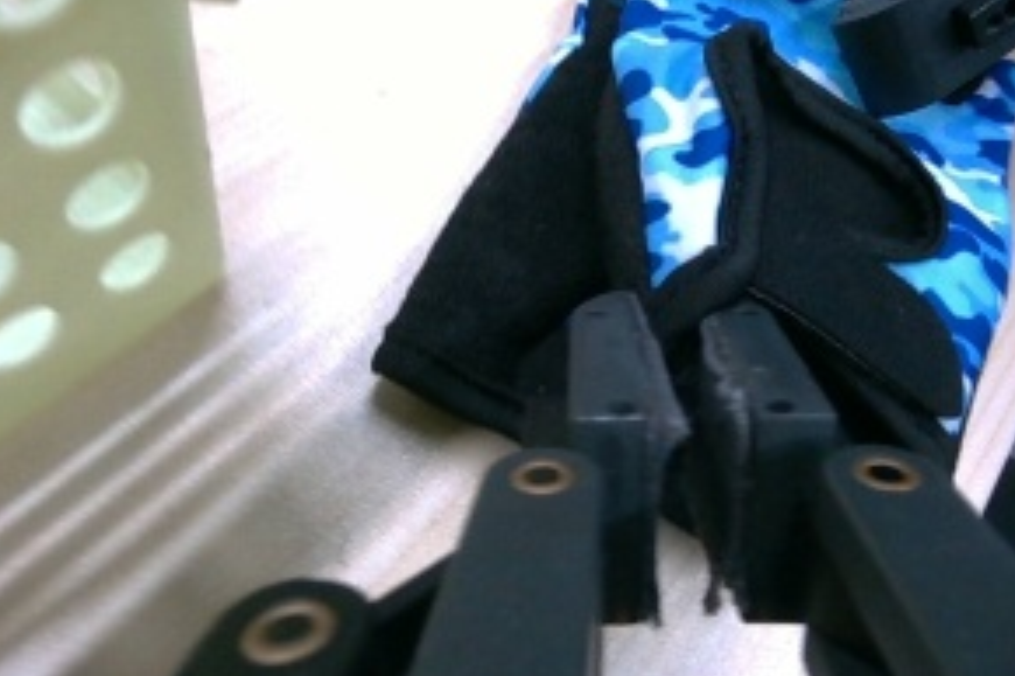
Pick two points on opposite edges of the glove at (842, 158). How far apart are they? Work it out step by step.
True size ~ 8.0 cm
Opposite edges: (611, 99), (1004, 200)
Size in the image = sqrt((1004 - 611)**2 + (200 - 99)**2) = 406 px
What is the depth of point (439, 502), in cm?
11.6
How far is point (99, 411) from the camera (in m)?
0.107
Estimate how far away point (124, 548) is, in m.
0.101
